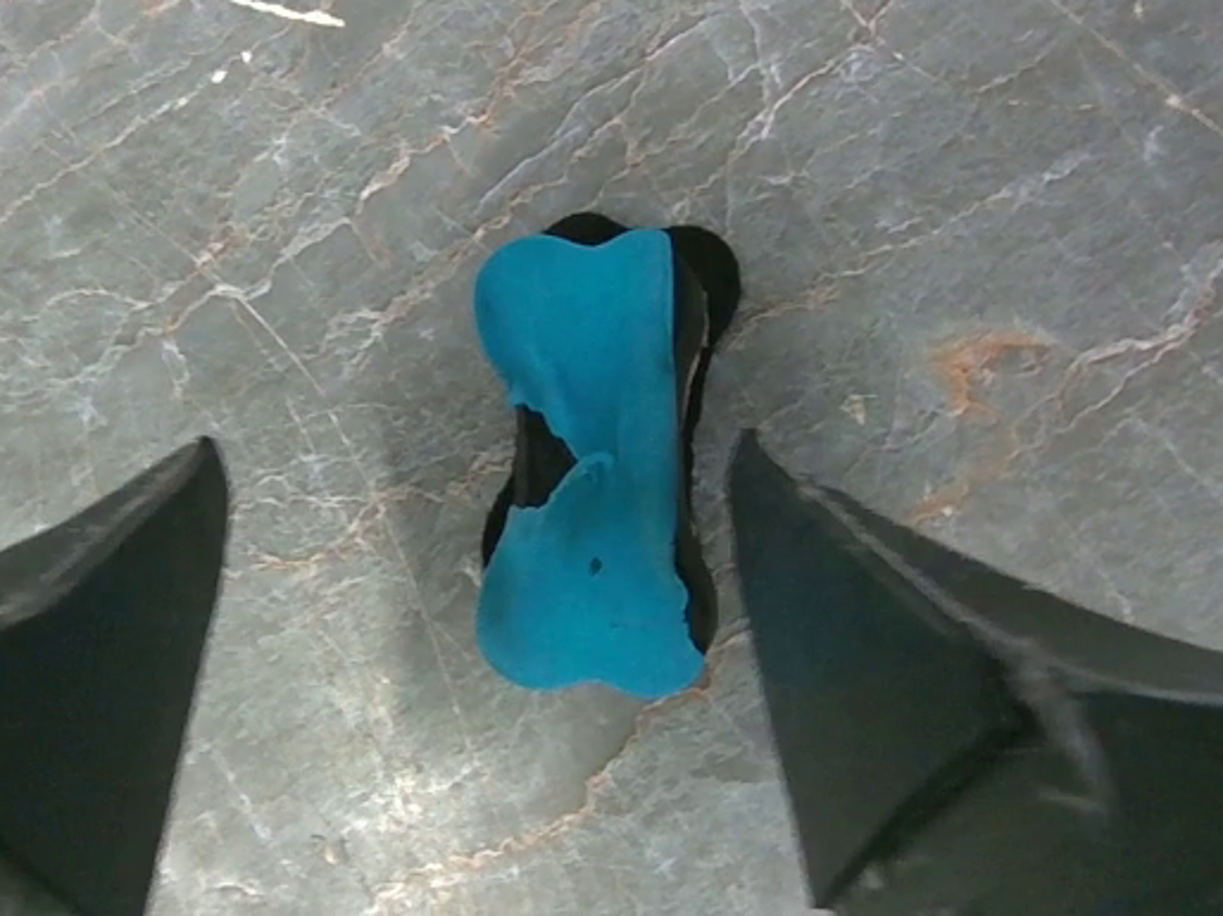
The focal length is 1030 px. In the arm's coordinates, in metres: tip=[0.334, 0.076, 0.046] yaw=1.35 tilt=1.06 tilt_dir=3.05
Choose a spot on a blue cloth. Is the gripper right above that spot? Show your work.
Blue cloth: at (574, 315)
Where the gripper would land: (506, 469)
Offset right in the image ≈ 0.012 m
Offset up in the image ≈ 0.023 m
Image right, in the arm's axes = (cos(yaw), sin(yaw)) = (cos(1.35), sin(1.35)) = (0.219, 0.976)
Image up, in the arm's axes = (-sin(yaw), cos(yaw)) = (-0.976, 0.219)
Move = offset right * image right + offset up * image up = 0.012 * (0.219, 0.976) + 0.023 * (-0.976, 0.219) = (-0.020, 0.017) m
New position = tip + move = (0.334, 0.076) + (-0.020, 0.017) = (0.314, 0.093) m
Distance to move = sqrt((-0.020)^2 + 0.017^2) = 0.026 m
Lined up (within 0.02 m)? 0.026 >= 0.02, so no
